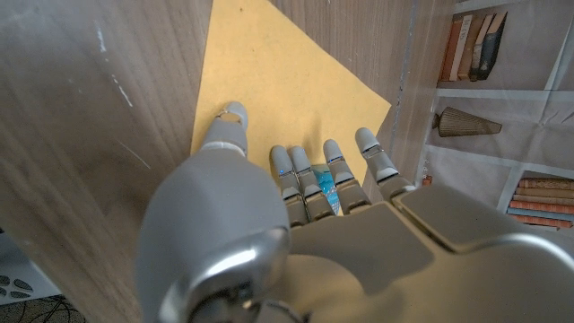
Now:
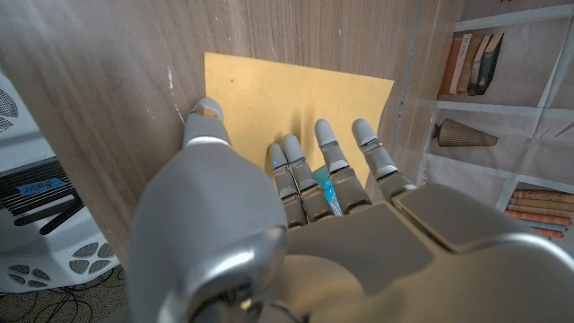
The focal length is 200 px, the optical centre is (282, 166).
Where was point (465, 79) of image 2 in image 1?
[466, 64]
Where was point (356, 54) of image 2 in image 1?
[349, 29]
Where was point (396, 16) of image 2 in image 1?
out of view
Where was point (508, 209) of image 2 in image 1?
[513, 199]
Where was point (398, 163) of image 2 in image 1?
[397, 158]
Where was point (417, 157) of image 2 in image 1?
[417, 149]
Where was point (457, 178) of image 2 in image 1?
[460, 170]
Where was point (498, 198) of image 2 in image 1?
[502, 188]
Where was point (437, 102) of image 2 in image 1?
[437, 90]
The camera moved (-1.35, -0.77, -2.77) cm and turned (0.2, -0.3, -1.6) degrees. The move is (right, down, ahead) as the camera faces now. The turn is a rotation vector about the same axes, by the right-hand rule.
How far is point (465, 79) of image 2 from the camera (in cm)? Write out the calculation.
In image 1: (466, 64)
Lens distortion: small, but non-square pixels can throw off triangulation
Estimated depth: about 50.2 cm
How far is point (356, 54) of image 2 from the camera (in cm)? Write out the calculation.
In image 1: (349, 29)
Lens distortion: small, but non-square pixels can throw off triangulation
Estimated depth: about 24.6 cm
